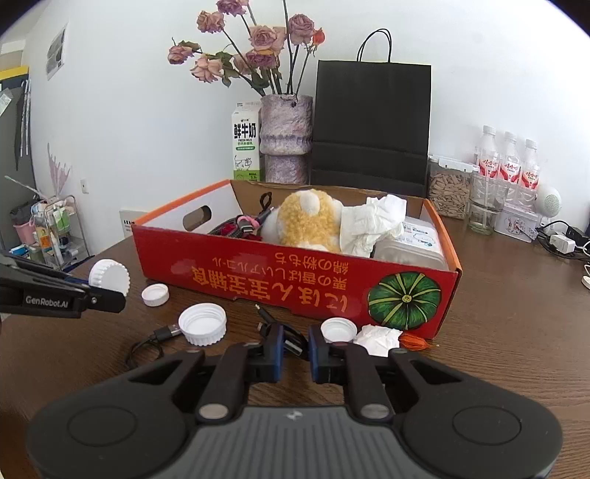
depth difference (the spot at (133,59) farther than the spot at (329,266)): 509 mm
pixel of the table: (516,332)
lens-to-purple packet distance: Not in view
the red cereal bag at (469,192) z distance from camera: Not visible
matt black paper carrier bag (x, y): (371,125)
